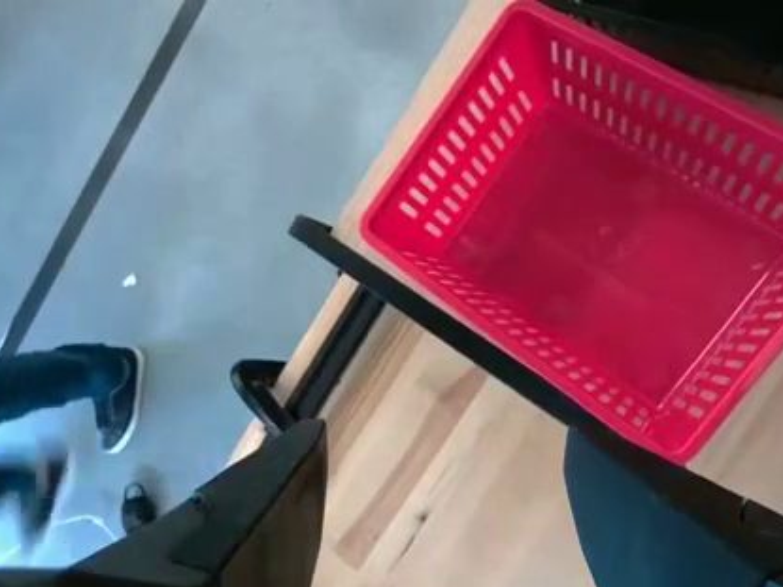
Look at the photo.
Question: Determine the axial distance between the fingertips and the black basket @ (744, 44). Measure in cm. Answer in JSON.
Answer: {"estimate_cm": 16.8}

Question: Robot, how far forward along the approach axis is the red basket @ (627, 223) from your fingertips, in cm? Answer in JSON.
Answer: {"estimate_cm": 17.5}

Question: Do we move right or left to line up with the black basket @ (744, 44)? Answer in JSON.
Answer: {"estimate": "right"}

